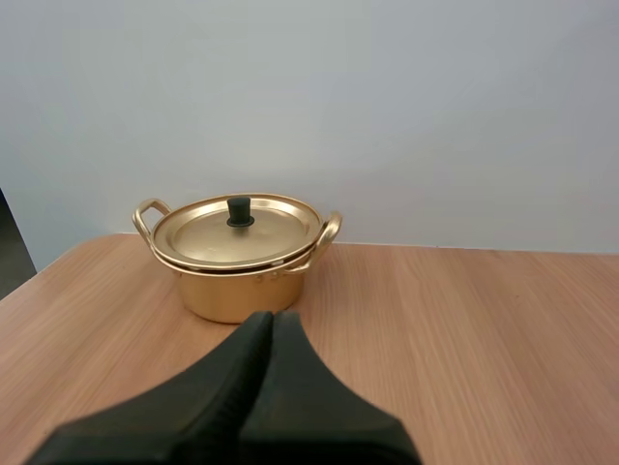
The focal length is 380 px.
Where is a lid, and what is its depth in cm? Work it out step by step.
Location: (239, 232)
Edge pixels: (152, 240), (321, 223)
Apparent size = √((321 - 152)² + (240 - 223)²) = 170 px
True size ≈ 16.1 cm
Distance from the camera = focal length · true size / apparent size = 380 · 16.1 / 170 = 36.0 cm
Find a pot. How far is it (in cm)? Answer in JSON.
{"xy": [242, 251], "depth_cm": 33.4}
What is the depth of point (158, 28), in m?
0.40
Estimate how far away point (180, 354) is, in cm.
32.5
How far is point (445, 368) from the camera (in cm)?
31.0
